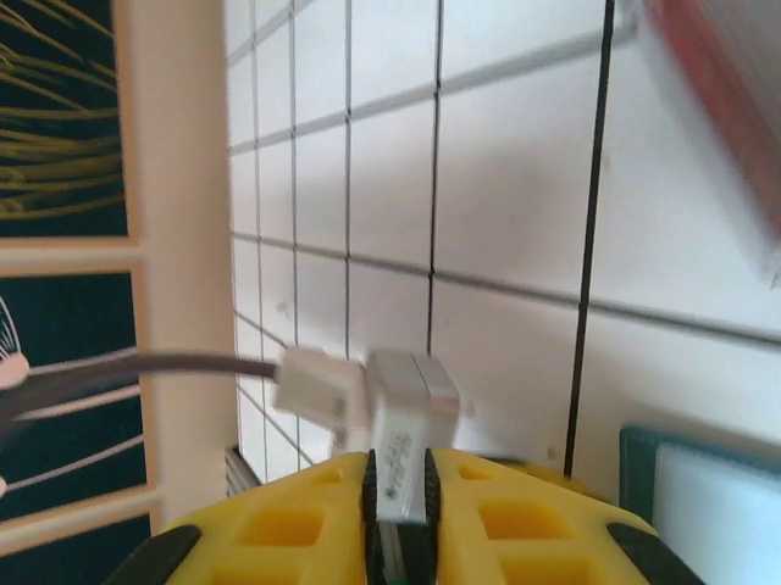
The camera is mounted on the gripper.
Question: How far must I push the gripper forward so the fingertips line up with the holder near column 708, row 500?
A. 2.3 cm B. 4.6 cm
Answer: B. 4.6 cm

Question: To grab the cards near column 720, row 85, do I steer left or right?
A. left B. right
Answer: B. right

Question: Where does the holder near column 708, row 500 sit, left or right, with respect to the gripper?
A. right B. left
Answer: A. right

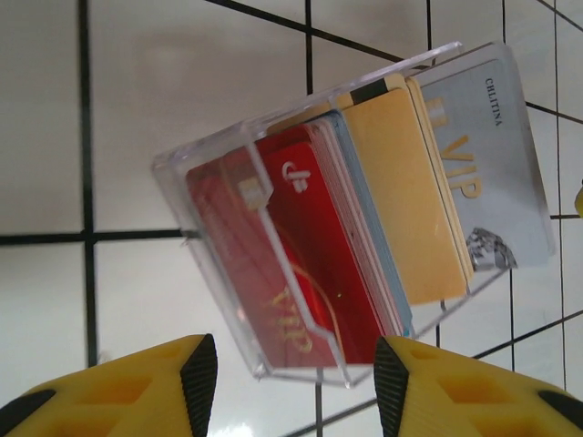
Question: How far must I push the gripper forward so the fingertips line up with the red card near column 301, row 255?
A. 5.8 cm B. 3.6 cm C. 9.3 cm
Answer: B. 3.6 cm

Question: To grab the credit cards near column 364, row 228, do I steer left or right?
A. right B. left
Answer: A. right

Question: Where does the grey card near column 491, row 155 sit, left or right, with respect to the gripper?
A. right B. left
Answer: A. right

